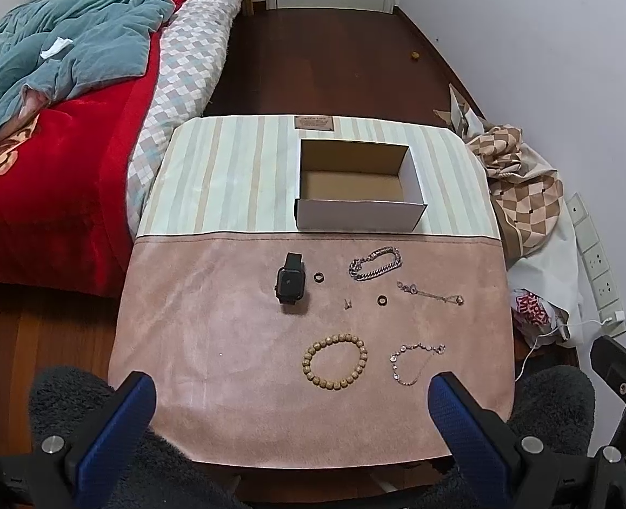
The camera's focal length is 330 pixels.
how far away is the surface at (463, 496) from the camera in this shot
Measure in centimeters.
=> Roughly 27.2 cm from the viewpoint.
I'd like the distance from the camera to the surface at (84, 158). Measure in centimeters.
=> Around 47.8 cm.
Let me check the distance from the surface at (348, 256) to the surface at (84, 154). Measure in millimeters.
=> They're about 505 mm apart.
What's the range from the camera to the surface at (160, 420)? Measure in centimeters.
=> Roughly 34.9 cm.
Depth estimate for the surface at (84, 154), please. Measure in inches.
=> Close to 19.0 in.
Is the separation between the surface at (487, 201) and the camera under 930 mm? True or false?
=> True.
